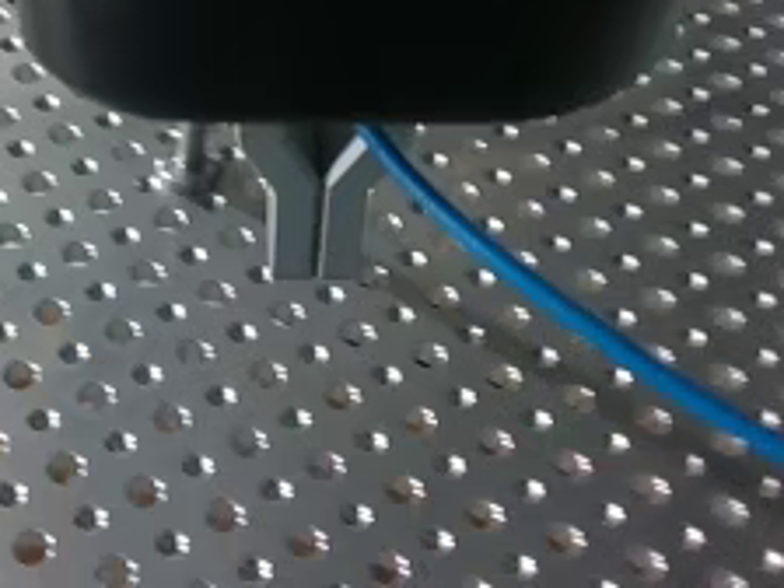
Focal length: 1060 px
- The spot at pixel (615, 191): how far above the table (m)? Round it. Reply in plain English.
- The spot at pixel (615, 191) is 0.00 m above the table.
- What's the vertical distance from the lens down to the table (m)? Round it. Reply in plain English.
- The lens's height over the table is 0.25 m.
